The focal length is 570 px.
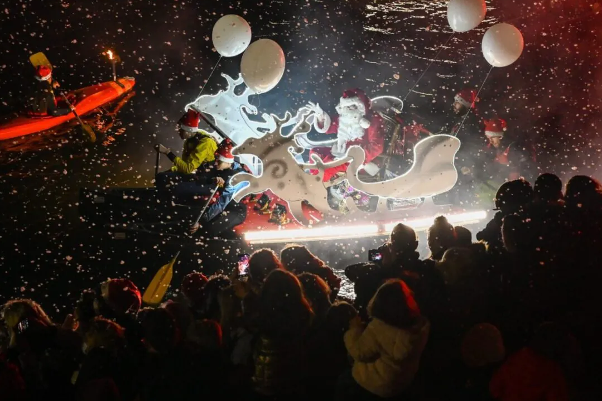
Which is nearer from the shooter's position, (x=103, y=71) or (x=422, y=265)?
(x=422, y=265)

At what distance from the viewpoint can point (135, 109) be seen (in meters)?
10.7

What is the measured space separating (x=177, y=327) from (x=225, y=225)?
3.55m

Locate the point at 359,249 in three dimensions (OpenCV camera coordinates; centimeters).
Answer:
(72, 60, 694)

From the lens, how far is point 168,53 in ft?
41.3

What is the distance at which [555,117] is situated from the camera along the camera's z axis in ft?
36.5

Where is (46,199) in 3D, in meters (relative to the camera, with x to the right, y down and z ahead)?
(-3.53, -0.01, 7.91)

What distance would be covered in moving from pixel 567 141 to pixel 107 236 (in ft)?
28.0

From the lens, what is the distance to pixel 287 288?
268 centimetres

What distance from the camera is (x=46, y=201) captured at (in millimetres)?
7882

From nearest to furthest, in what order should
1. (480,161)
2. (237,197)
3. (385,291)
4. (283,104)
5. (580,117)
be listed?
(385,291), (237,197), (480,161), (283,104), (580,117)

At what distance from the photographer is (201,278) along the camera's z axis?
11.2ft

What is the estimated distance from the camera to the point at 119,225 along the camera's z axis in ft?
20.2

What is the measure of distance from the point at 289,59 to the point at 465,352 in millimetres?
10953

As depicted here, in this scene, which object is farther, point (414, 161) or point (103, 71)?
point (103, 71)

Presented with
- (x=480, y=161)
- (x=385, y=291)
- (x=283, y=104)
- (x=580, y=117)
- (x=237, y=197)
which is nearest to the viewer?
(x=385, y=291)

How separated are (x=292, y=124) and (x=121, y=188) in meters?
1.99

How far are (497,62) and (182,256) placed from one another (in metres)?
4.31

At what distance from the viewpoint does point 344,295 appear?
20.2 ft

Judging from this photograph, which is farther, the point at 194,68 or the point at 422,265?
the point at 194,68

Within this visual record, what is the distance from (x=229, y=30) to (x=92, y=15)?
8.06 metres

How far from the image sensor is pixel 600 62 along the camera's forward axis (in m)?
12.5

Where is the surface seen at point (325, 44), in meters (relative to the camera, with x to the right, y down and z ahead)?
(0.59, -3.77, 13.53)
